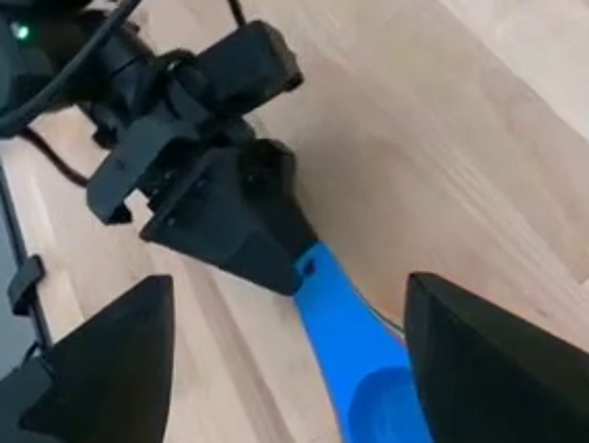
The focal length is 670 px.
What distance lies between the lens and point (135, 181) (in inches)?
11.86

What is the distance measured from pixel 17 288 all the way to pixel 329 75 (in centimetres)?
36.6

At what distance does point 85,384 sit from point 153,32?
0.55 m

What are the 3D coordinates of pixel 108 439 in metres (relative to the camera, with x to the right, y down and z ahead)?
(-0.019, 0.023, 0.068)

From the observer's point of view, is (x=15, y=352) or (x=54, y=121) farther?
(x=15, y=352)

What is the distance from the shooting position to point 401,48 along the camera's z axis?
424 mm

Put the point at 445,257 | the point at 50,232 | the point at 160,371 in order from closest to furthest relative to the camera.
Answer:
the point at 160,371 < the point at 445,257 < the point at 50,232

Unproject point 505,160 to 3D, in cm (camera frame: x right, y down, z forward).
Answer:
(11.2, -3.3, 37.3)

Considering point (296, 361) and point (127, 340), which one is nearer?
point (127, 340)

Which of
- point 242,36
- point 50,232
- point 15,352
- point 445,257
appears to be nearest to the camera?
point 242,36

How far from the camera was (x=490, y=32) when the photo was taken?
0.39m

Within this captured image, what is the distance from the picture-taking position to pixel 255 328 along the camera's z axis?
0.45 meters

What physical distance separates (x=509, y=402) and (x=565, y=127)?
1.023ft

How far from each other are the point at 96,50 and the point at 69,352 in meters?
0.30

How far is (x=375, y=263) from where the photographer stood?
40.8cm

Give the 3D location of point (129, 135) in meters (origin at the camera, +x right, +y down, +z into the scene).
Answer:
(-0.077, -0.040, 0.300)

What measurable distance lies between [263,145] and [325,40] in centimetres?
9.4

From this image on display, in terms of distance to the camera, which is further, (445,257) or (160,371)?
(445,257)

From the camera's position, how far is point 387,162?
1.362 ft

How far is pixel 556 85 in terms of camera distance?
36.5cm

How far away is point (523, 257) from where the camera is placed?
359mm

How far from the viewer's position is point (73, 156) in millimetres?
617

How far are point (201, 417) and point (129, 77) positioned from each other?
239 millimetres
